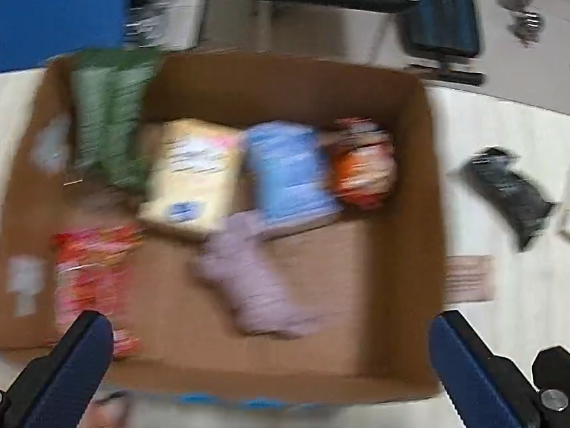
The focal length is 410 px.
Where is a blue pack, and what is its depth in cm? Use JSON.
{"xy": [289, 171], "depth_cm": 34.6}
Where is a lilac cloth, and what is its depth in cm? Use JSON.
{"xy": [256, 287], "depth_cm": 32.1}
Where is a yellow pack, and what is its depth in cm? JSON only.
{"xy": [190, 177], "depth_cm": 33.8}
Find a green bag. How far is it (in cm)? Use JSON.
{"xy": [110, 117], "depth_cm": 29.0}
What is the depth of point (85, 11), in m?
0.686
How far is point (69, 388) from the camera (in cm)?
8.1
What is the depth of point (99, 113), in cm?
29.0
